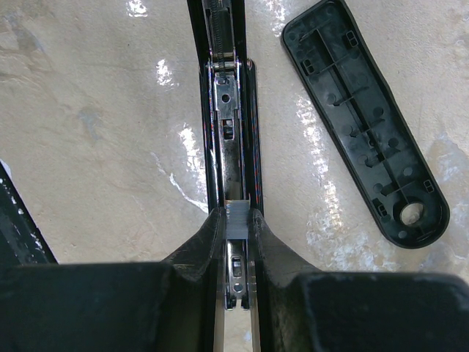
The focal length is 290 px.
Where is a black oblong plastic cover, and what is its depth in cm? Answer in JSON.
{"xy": [347, 88], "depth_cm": 16.1}
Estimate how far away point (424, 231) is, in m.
0.18
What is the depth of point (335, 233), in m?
0.19
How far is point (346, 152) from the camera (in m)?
0.17
